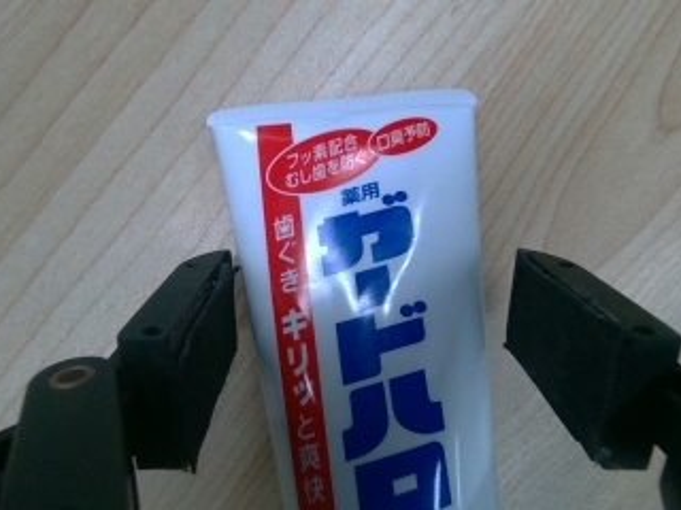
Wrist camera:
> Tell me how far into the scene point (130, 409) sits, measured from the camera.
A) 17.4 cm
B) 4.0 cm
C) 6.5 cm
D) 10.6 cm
C
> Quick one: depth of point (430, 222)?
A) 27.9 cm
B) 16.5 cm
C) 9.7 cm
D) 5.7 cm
C
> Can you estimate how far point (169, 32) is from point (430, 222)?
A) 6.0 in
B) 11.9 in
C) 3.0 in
C
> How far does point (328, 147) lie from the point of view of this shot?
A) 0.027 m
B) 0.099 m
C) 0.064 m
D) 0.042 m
B
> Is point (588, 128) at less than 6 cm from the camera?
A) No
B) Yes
A
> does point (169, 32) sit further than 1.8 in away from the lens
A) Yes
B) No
A
